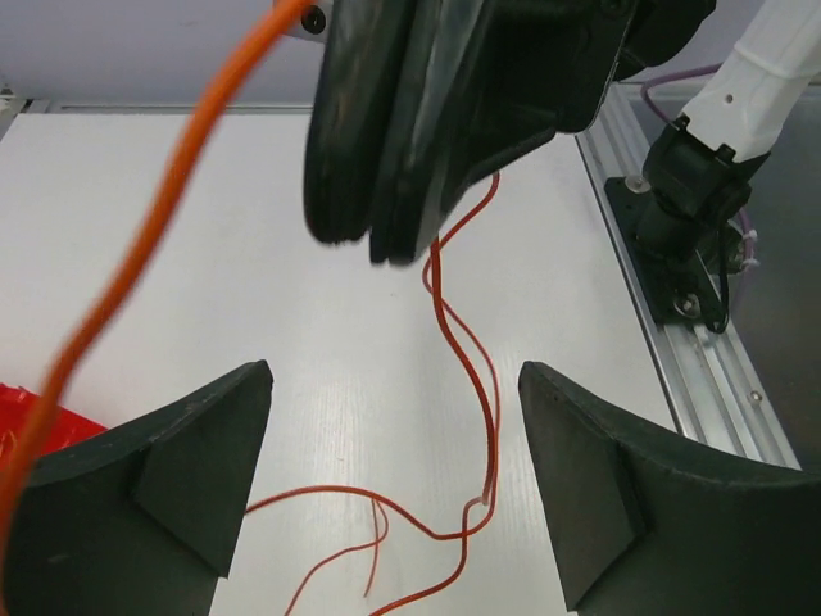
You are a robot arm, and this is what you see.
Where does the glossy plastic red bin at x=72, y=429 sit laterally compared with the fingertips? Left 24.0 cm.
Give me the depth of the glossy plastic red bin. 35.8 cm.
